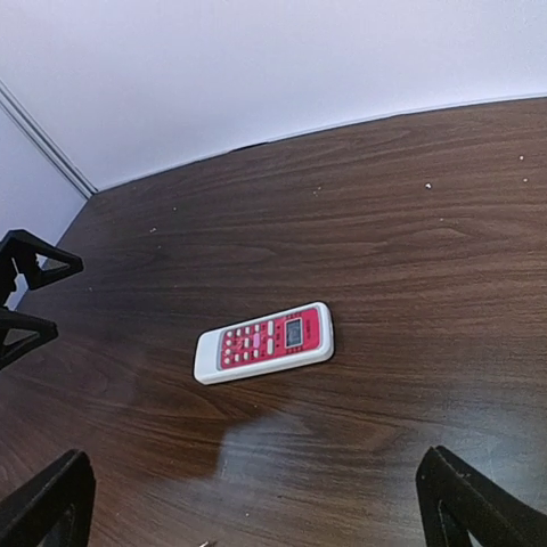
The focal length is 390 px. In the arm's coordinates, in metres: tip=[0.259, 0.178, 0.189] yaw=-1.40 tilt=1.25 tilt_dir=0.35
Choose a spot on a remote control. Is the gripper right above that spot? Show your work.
Remote control: at (292, 339)
Going straight down, the gripper lands at: (389, 526)
Gap right in the image ~ -0.050 m
Gap up in the image ~ 0.162 m
Image right, in the arm's axes = (cos(yaw), sin(yaw)) = (cos(-1.40), sin(-1.40)) = (0.170, -0.985)
Image up, in the arm's axes = (-sin(yaw), cos(yaw)) = (0.985, 0.170)
Move = gap right * image right + gap up * image up = -0.050 * (0.170, -0.985) + 0.162 * (0.985, 0.170) = (0.151, 0.077) m
Goal = tip + move = (0.259, 0.178) + (0.151, 0.077) = (0.410, 0.255) m
Length of the move = sqrt(0.151**2 + 0.077**2) = 0.169 m
Lined up (within 0.02 m)? 0.169 >= 0.02, so no
